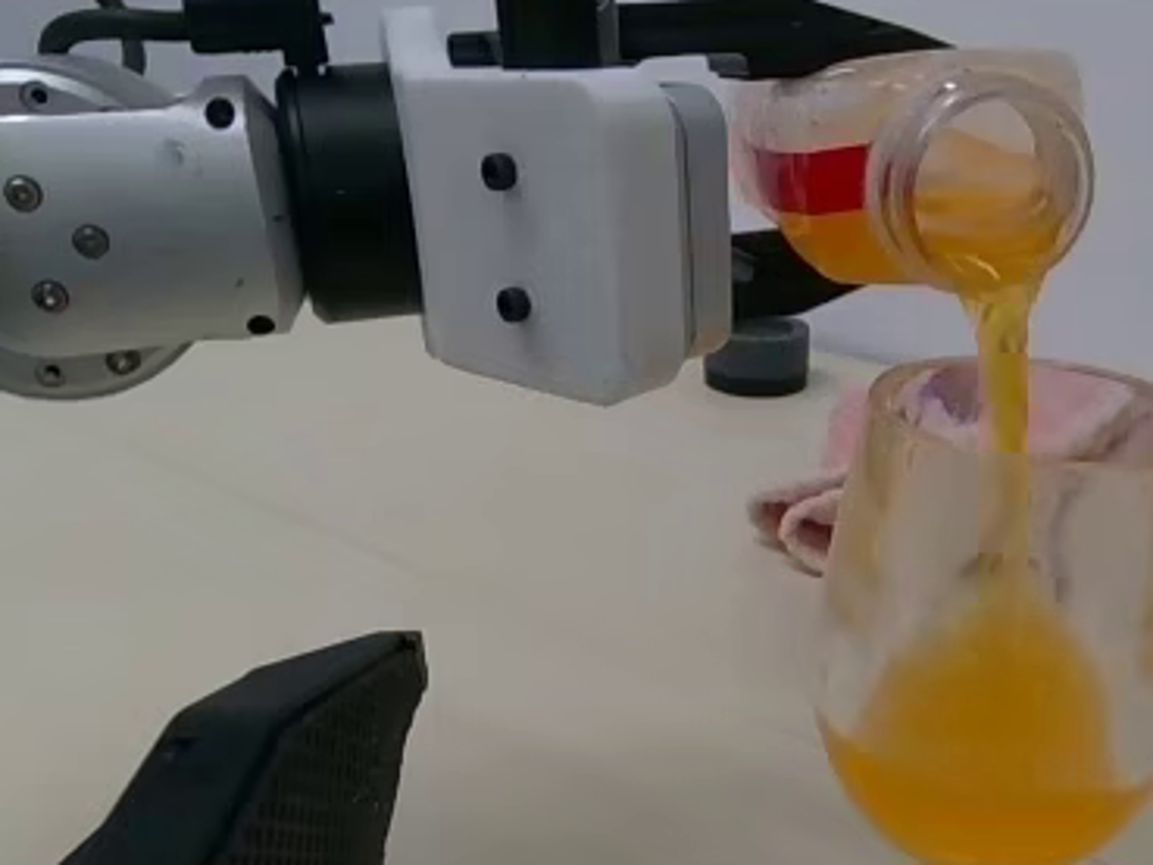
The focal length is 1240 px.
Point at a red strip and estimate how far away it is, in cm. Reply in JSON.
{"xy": [823, 179], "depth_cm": 21.5}
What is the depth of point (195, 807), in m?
0.068
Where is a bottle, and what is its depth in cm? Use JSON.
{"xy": [938, 170], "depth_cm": 18.2}
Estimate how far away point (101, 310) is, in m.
0.219
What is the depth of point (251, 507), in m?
0.543
